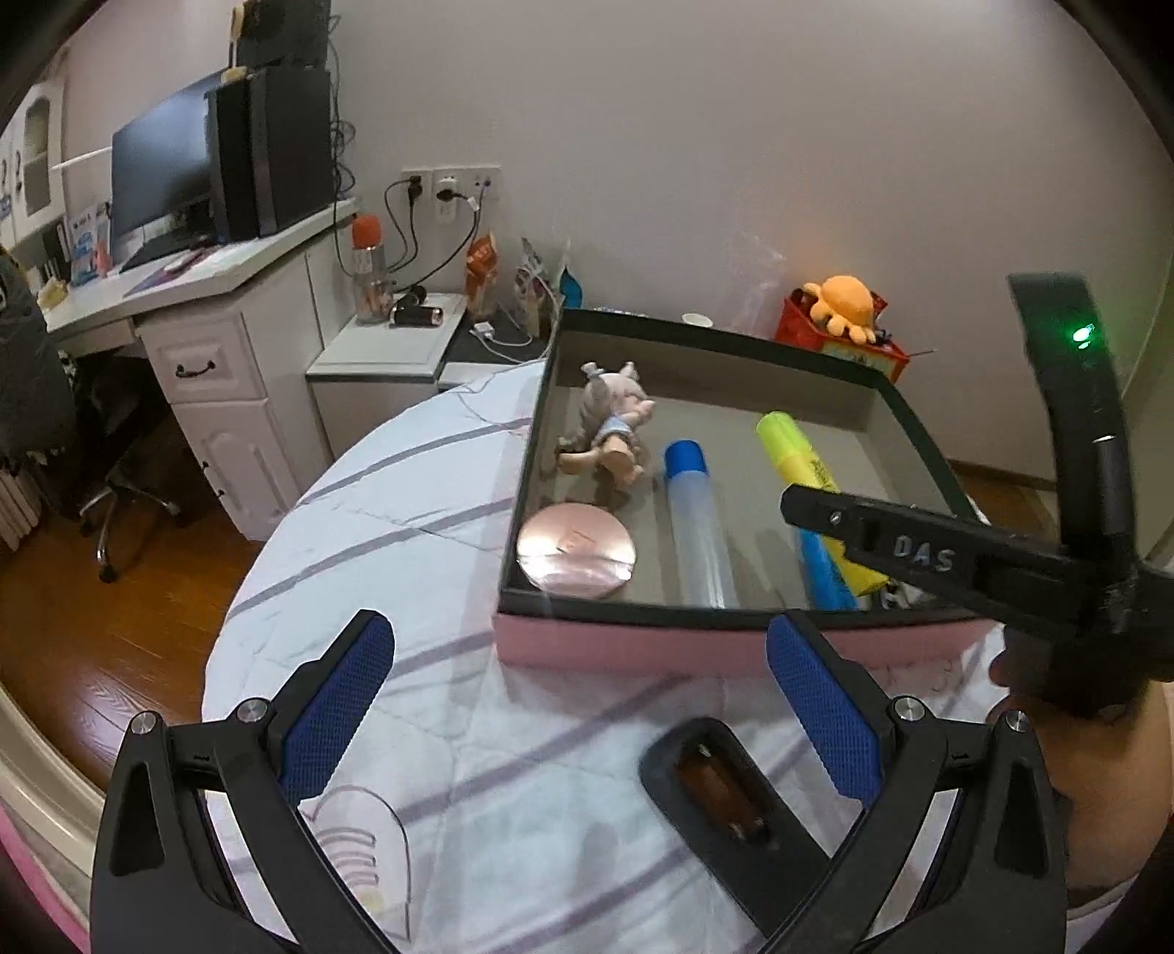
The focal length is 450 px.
Query: Given the black remote control and the blue cap, return the one farther from the camera.
Result: the blue cap
Query: Distance, the round pink compact at pixel x=577, y=551 to the pink-sided tray at pixel x=660, y=646 (centimetres)?
Result: 5.0 cm
Query: How broad is the round pink compact (centimetres)?
Result: 4.5 cm
